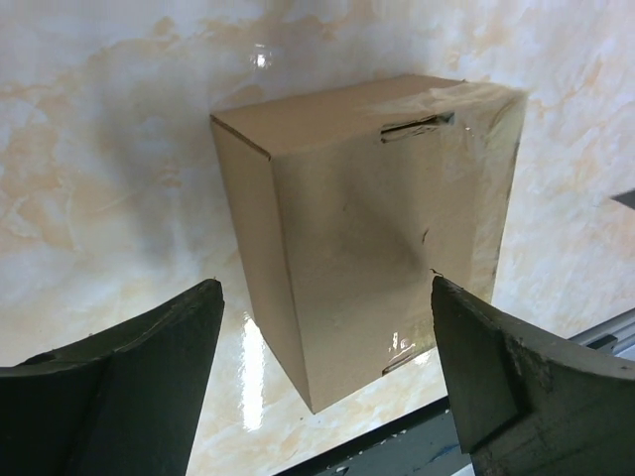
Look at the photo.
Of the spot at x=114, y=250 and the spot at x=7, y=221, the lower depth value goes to the spot at x=7, y=221.
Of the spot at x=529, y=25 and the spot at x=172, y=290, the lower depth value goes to the spot at x=172, y=290.
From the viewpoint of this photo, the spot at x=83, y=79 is 12.3 cm away.
